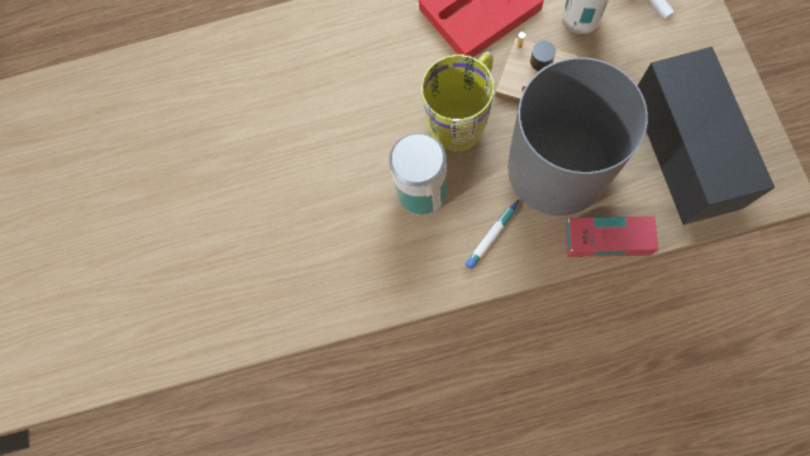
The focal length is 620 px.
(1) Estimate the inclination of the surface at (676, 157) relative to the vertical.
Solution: 0 degrees
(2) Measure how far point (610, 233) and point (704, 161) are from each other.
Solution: 134 millimetres
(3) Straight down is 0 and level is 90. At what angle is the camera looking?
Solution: 16 degrees
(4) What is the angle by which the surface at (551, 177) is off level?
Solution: 90 degrees
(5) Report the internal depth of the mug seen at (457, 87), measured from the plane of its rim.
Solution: 107 millimetres
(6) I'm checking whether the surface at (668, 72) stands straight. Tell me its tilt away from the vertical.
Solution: 90 degrees
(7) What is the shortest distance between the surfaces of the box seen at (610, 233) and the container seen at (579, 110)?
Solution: 11 millimetres
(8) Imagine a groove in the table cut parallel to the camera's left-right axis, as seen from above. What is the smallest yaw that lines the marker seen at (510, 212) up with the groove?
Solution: 52 degrees
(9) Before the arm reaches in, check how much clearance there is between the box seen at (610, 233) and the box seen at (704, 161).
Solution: 41 millimetres
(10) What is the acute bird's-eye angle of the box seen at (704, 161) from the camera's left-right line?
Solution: 76 degrees
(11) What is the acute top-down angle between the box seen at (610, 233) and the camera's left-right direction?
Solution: 0 degrees
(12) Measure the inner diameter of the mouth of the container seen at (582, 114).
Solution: 133 millimetres
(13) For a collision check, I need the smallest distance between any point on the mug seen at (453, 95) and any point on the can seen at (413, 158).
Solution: 27 millimetres
